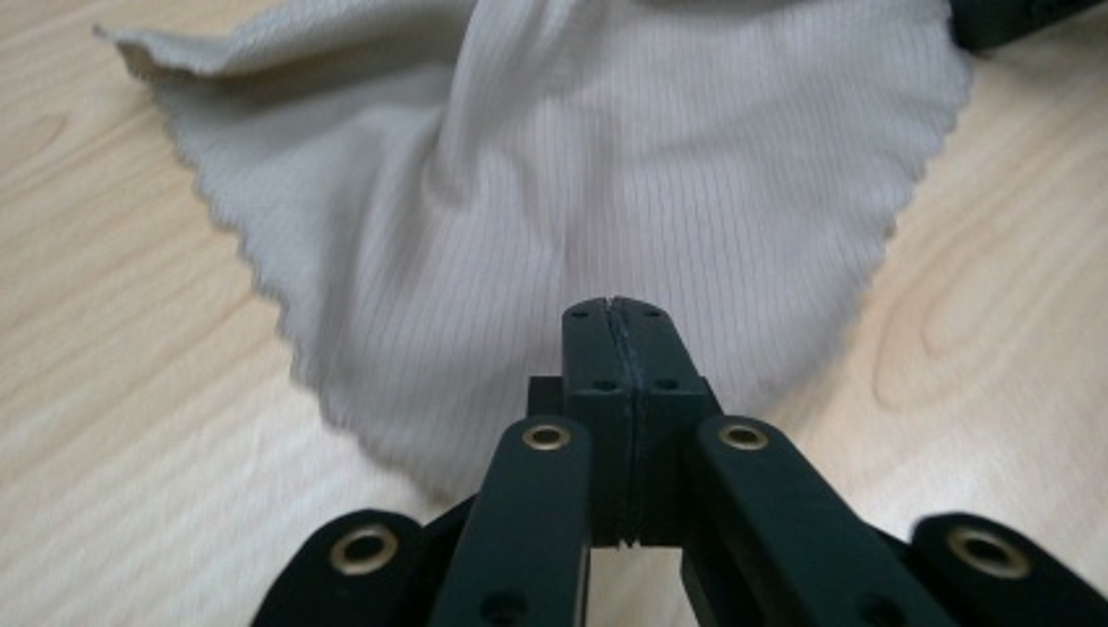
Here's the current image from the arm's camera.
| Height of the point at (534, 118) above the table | 0 centimeters |
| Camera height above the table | 13 centimeters |
